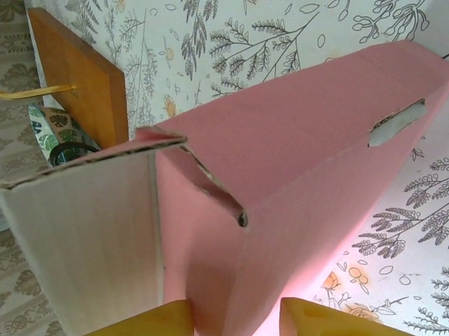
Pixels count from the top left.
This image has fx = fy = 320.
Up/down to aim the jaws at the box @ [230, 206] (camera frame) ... up
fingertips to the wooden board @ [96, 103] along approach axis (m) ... 0.312
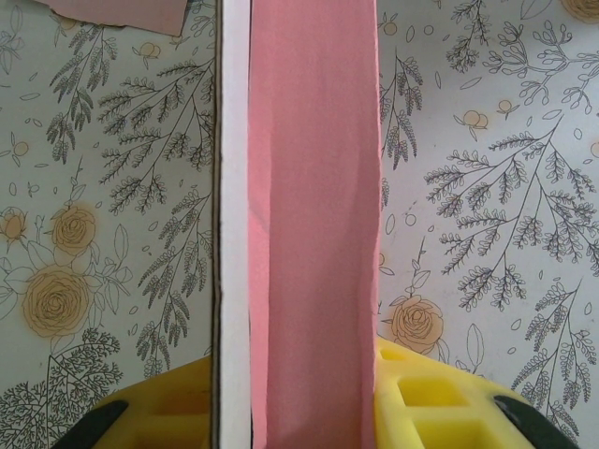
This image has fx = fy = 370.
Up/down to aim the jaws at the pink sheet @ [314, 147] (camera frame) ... up
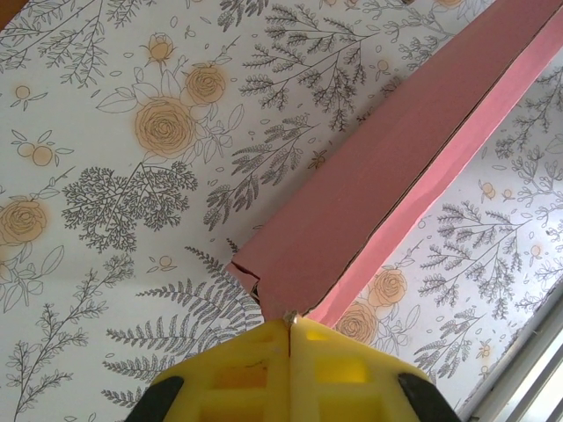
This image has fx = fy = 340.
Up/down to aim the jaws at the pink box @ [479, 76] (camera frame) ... up
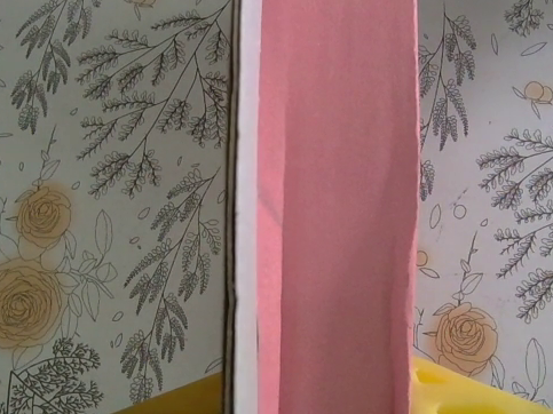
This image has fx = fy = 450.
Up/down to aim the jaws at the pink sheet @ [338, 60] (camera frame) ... up
